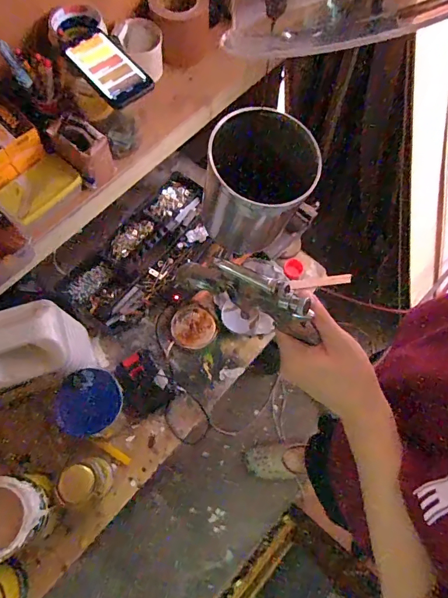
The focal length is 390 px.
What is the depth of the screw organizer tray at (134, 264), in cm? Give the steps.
Opposite edges: (72, 317), (201, 191)
Real span across the view: about 36.1 cm
Span in pixels = sqrt((201 - 72)^2 + (317 - 191)^2) = 180 px
Distance from the camera = focal length * real span / span in pixels = 390 * 36.1 / 180 = 78.2 cm
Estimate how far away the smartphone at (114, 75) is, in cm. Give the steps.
Opposite edges: (81, 40), (138, 99)
Real span across the view: about 12.3 cm
Span in pixels = sqrt((138 - 81)^2 + (99 - 40)^2) = 82 px
Distance from the camera = focal length * real span / span in pixels = 390 * 12.3 / 82 = 58.5 cm
